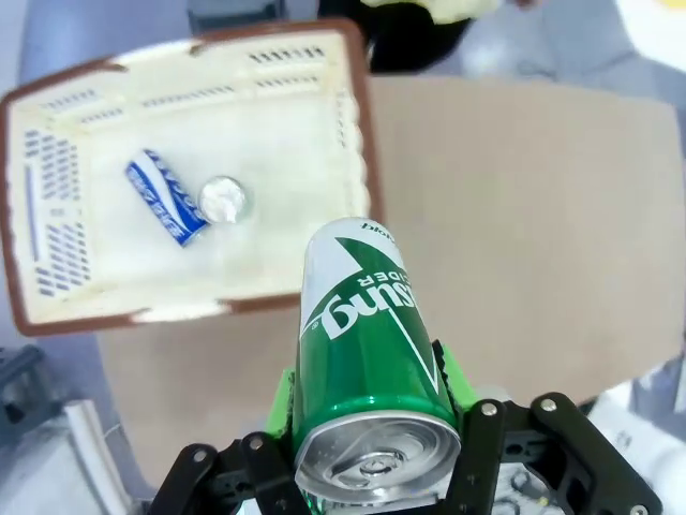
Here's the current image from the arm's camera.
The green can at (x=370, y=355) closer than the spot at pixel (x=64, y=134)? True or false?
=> true
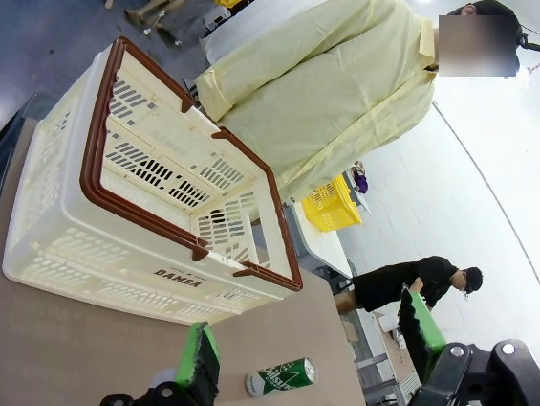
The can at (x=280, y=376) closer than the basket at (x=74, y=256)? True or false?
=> false
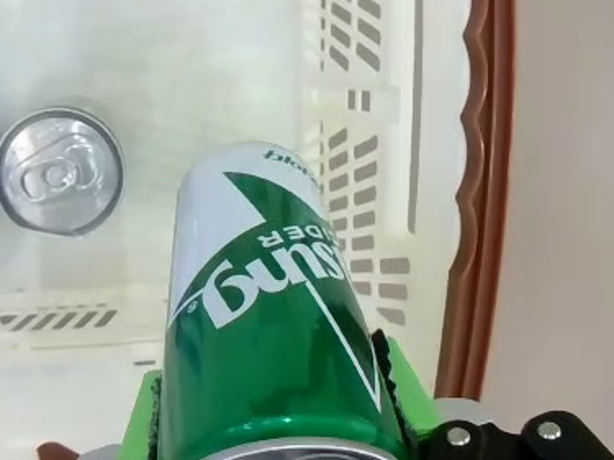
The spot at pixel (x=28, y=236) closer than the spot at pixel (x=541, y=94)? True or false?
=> true
